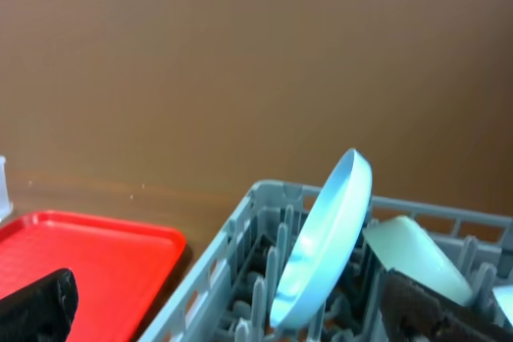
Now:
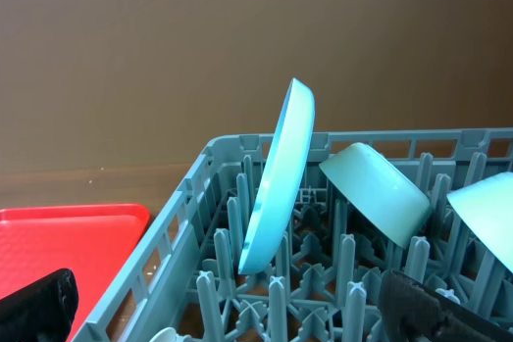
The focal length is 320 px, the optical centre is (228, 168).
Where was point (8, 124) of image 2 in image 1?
[68, 131]
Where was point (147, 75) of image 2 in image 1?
[203, 109]
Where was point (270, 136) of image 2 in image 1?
[314, 190]
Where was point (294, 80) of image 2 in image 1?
[354, 152]
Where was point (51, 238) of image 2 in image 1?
[90, 248]
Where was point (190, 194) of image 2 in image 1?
[232, 235]
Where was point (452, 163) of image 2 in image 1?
[498, 250]
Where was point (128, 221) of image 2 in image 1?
[165, 246]
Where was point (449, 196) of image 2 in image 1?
[496, 291]
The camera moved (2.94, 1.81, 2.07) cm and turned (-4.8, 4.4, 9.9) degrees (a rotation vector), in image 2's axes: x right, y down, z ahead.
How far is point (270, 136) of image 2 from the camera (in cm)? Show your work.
Match in image 1: (314, 190)
Lens distortion: small
With the camera's turn undone = (314, 190) rotated by (4.8, -4.4, -9.9) degrees = (288, 150)
Parallax in x = 288 − 270 = 18 px
Pixels from centre = 288 − 228 = 60 px
Depth = (focal length × move right − pixels from centre × move ahead) ÷ parallax = (320 × 2.94 − 60 × 2.07) ÷ 18 = (940.8 − 124.2) ÷ 18 = 816.6 ÷ 18 = 45.4 cm
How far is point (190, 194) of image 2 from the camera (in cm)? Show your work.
Match in image 1: (232, 235)
Lens distortion: small
With the camera's turn undone = (232, 235) rotated by (4.8, -4.4, -9.9) degrees = (217, 208)
Parallax in x = 217 − 190 = 27 px
Pixels from centre = 217 − 228 = -11 px
Depth = (focal length × move right − pixels from centre × move ahead) ÷ parallax = (320 × 2.94 − (-11) × 2.07) ÷ 27 = (940.8 − (-22.77)) ÷ 27 = 963.57 ÷ 27 = 35.7 cm
